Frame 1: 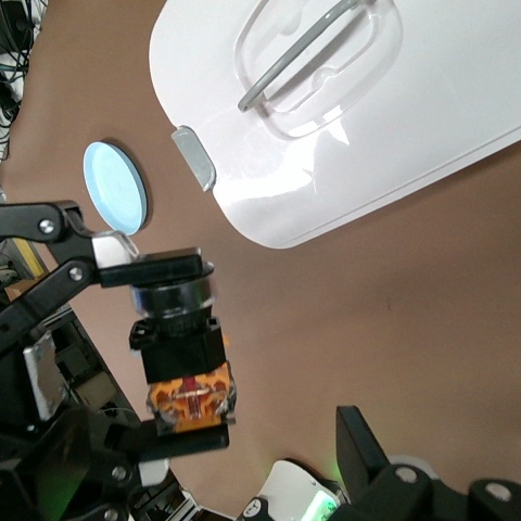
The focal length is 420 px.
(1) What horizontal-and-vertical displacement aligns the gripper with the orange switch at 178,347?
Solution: 0.013 m left / 0.026 m up.
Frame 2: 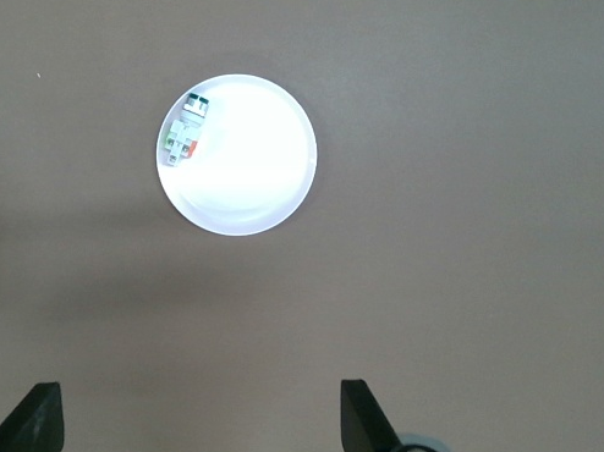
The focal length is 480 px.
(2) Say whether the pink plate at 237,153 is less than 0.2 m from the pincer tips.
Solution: No.
